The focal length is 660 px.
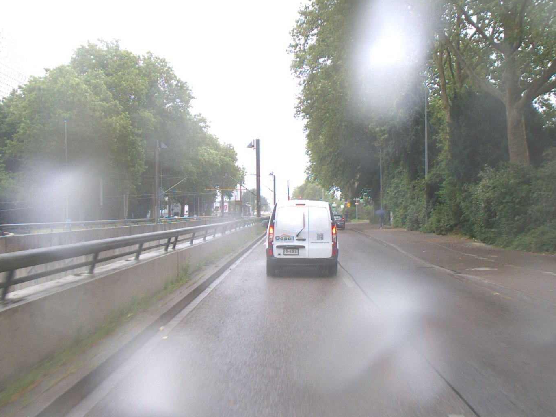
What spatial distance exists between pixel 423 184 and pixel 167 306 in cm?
3534

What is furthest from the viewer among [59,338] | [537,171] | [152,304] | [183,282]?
[537,171]

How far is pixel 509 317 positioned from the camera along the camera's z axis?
978 cm

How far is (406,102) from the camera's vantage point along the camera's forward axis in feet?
170

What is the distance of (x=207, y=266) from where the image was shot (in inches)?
643

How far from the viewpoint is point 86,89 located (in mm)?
69794

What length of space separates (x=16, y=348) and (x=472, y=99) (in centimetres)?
3003

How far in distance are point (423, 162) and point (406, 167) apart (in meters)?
4.90

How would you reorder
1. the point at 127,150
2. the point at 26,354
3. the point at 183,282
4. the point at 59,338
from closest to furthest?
1. the point at 26,354
2. the point at 59,338
3. the point at 183,282
4. the point at 127,150

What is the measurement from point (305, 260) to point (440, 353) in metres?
8.01

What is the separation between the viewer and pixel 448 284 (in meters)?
14.7

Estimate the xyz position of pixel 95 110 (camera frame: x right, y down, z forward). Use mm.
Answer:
(-19424, -9958, 71093)

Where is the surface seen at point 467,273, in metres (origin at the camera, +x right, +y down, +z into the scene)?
(4.91, 1.60, 16.75)

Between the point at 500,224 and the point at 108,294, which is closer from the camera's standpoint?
the point at 108,294

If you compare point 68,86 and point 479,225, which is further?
point 68,86

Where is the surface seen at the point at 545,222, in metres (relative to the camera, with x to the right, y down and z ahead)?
(10.03, 0.50, 24.16)

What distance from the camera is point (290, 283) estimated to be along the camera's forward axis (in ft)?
48.3

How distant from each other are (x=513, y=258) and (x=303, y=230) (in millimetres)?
9046

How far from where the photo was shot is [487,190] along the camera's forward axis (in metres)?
27.8

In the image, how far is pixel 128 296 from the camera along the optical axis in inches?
356

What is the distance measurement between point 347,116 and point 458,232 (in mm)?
29140

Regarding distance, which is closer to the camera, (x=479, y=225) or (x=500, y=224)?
(x=500, y=224)

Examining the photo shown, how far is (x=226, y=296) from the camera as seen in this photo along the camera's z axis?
12038 millimetres
